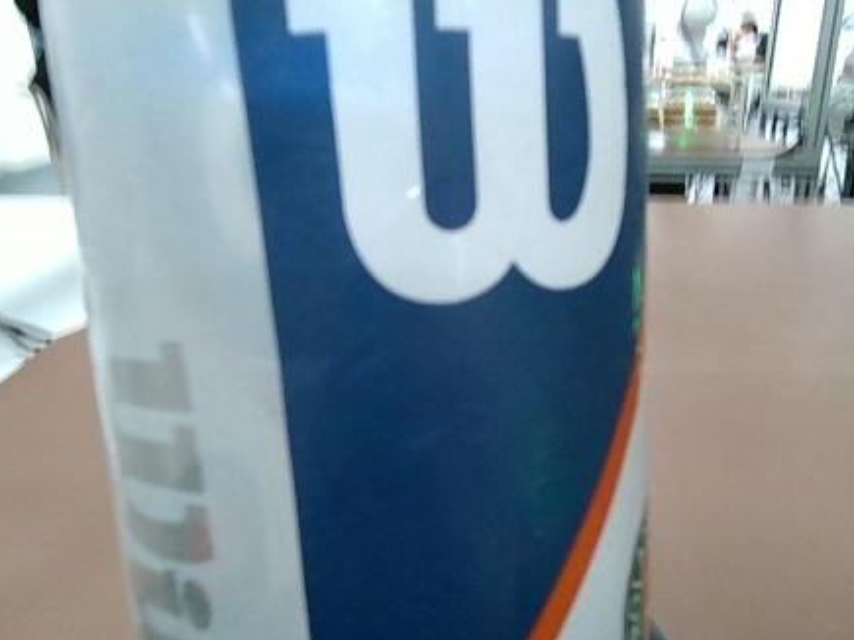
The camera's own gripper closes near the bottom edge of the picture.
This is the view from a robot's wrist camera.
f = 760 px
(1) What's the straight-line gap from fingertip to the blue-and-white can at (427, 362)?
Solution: About 0.110m straight-line.
